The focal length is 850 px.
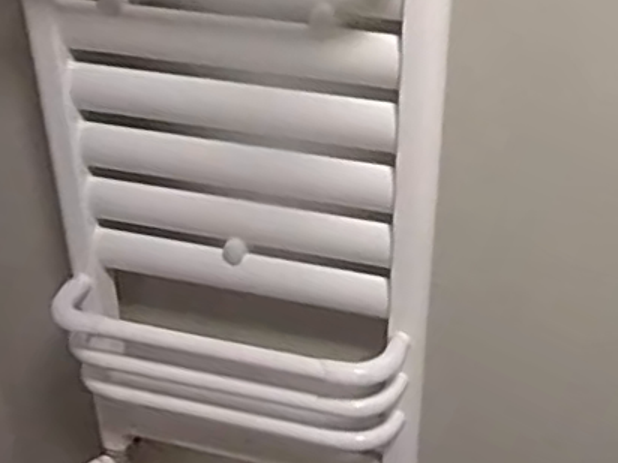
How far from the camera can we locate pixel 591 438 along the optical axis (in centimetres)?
125.0

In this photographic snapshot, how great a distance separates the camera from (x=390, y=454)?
3.296 ft

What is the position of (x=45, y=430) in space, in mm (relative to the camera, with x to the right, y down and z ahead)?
(-387, 300, 1293)

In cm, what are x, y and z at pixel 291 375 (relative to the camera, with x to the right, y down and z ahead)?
(-1.6, 15.5, 90.6)

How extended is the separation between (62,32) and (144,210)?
0.692 feet

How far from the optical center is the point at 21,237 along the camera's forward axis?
1.244 m

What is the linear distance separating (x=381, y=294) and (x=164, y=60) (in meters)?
0.325

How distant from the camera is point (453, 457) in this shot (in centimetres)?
132.9

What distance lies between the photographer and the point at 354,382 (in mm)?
875

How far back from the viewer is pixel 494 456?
1315 mm

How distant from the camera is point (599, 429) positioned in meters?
1.246

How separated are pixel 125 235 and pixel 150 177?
76 millimetres

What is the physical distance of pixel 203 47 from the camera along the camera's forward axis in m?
0.858

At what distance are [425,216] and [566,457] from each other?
62.1 centimetres

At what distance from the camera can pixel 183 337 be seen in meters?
0.942

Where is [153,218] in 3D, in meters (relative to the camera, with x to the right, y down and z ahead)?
(-0.172, -0.013, 0.990)

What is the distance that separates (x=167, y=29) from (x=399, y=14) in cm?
24.0
